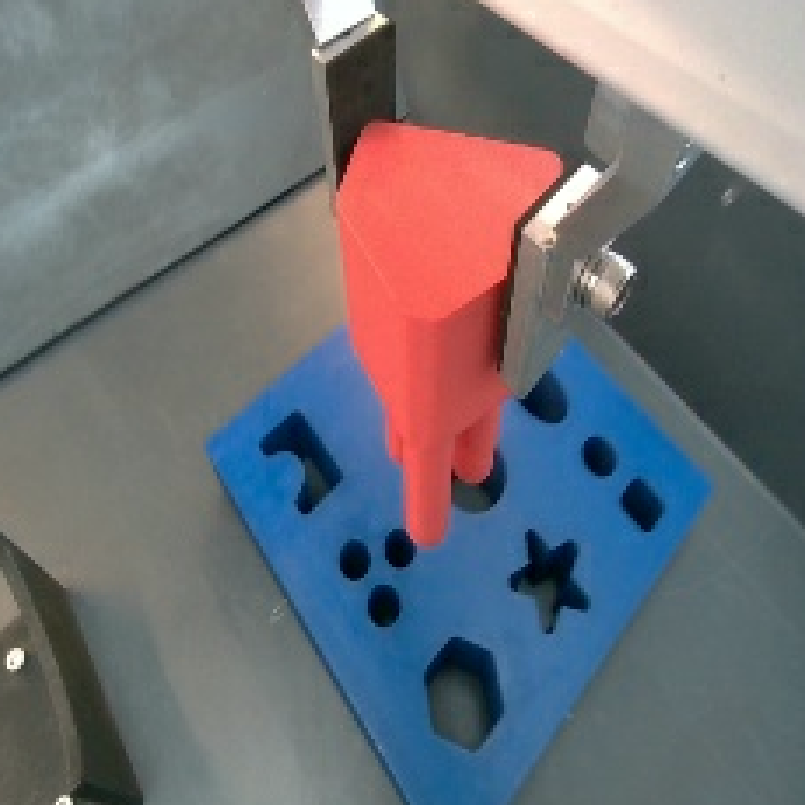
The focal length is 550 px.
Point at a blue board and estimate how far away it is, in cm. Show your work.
Position in the image: (460, 663)
Opposite edges: (322, 655), (622, 392)
Apparent size = sqrt((622 - 322)^2 + (655 - 392)^2) = 399 px
Actual size ≈ 22.8 cm
Distance from the camera = focal length * actual size / apparent size = 550 * 22.8 / 399 = 31.4 cm
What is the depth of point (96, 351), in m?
0.43
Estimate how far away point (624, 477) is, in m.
0.34
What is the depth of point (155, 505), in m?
0.38
